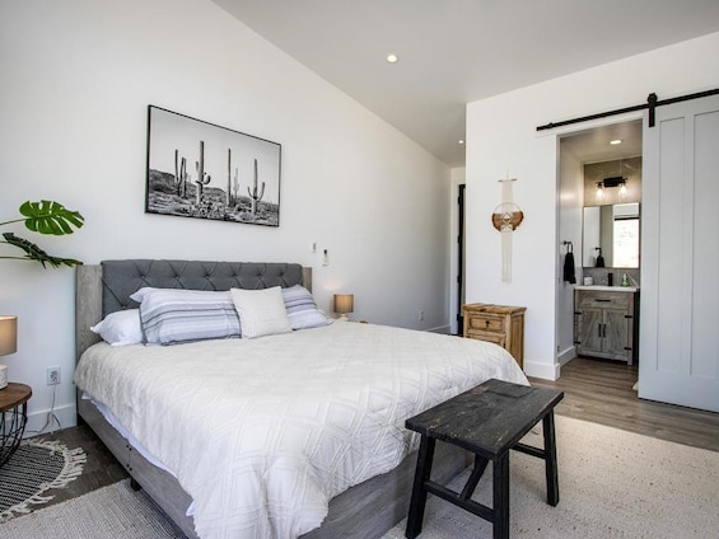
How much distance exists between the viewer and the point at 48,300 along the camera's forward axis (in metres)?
2.44

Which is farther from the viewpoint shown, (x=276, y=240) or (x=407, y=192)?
(x=407, y=192)

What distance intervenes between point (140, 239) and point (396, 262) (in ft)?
10.6

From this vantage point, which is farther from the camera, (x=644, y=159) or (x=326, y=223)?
(x=326, y=223)

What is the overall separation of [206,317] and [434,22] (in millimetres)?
2915

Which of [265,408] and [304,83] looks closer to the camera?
[265,408]

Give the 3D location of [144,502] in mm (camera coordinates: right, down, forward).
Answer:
(-976, 1060, 1714)

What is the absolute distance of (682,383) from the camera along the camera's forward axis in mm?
3093

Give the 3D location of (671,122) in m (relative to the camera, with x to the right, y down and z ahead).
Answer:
(2.57, -1.21, 3.15)

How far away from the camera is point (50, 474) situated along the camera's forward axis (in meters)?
1.94

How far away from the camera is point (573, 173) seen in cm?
486

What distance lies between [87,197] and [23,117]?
553 mm

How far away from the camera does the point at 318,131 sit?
13.6ft

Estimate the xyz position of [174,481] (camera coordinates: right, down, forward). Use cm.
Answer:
(-67, 77, 138)

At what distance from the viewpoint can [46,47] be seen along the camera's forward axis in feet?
7.82

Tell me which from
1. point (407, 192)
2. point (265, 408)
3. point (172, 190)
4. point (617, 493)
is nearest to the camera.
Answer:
point (265, 408)

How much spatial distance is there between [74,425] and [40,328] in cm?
69

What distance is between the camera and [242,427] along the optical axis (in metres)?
1.15

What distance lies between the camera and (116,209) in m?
2.69

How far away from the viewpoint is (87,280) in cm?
250

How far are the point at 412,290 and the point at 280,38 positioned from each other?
3.51 m

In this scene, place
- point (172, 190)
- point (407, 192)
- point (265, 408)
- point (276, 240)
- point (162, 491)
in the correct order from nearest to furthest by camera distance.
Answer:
1. point (265, 408)
2. point (162, 491)
3. point (172, 190)
4. point (276, 240)
5. point (407, 192)

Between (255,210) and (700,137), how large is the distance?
12.2 ft
